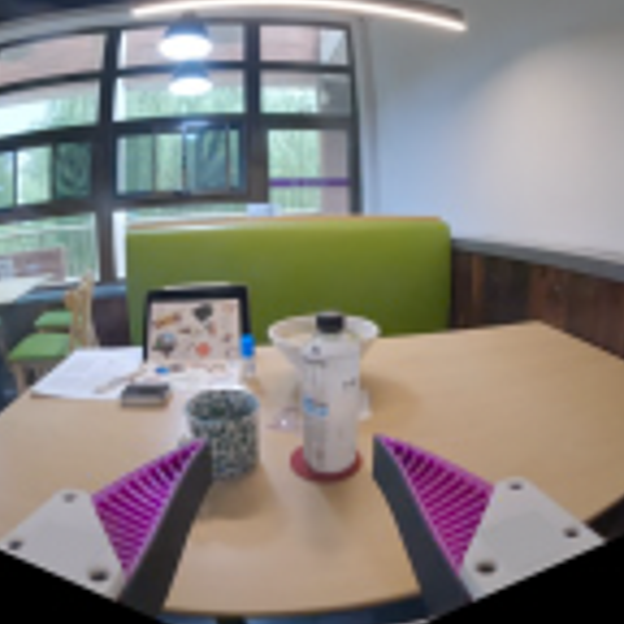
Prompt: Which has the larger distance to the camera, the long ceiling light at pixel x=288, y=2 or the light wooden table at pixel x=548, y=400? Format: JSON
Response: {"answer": "long ceiling light"}

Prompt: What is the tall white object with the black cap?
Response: A bottle

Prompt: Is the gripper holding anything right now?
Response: No, its fingers are open and not holding anything.

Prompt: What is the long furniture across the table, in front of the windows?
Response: A green bench seat

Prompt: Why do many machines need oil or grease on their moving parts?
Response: It reduces friction, so the parts move smoothly and wear out more slowly.

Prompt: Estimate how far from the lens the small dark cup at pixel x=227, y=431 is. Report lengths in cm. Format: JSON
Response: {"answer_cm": 40.1}

